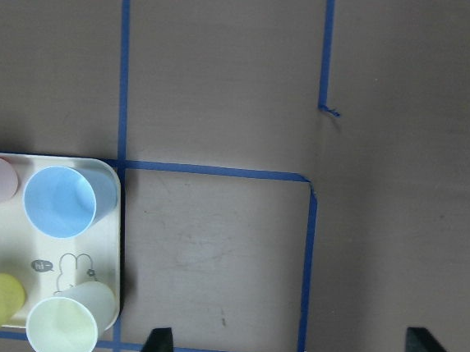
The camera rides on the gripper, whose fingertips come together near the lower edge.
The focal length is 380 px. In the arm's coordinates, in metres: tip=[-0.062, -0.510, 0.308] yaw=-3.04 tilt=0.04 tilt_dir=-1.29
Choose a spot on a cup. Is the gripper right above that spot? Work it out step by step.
Cup: pixel (66, 323)
Where the gripper would land: (277, 226)
Error right in the picture ≈ -0.260 m
Error up in the picture ≈ -0.112 m
Picture right, in the arm's axes = (cos(yaw), sin(yaw)) = (cos(-3.04), sin(-3.04)) = (-0.995, -0.101)
Picture up, in the arm's axes = (-sin(yaw), cos(yaw)) = (0.101, -0.995)
Move = error right × picture right + error up × picture up = -0.260 × (-0.995, -0.101) + (-0.112) × (0.101, -0.995) = (0.247, 0.138) m
Goal = tip + move = (-0.062, -0.510) + (0.247, 0.138) = (0.185, -0.372) m
Length of the move = √(0.247² + 0.138²) = 0.283 m
Lined up (within 0.02 m)? 0.283 ≥ 0.02, so no
